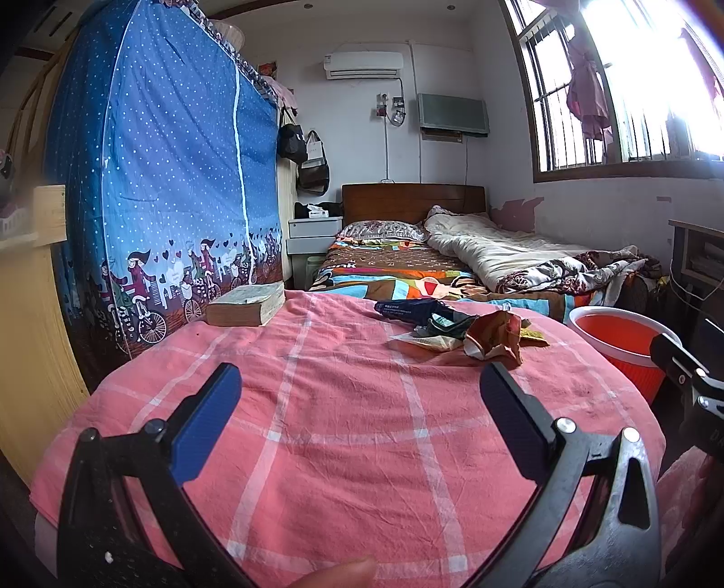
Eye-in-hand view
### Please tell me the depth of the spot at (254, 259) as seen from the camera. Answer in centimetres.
The camera is 131.0 centimetres from the spot at (254, 259).

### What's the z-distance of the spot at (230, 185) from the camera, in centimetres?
The spot at (230, 185) sits about 107.2 centimetres away.

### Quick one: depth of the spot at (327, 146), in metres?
I'd estimate 2.513 metres.

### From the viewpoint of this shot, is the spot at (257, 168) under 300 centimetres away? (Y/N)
Y

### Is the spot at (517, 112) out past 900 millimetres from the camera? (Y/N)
Y

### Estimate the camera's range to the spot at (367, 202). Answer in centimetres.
Somewhere near 253.4 centimetres.

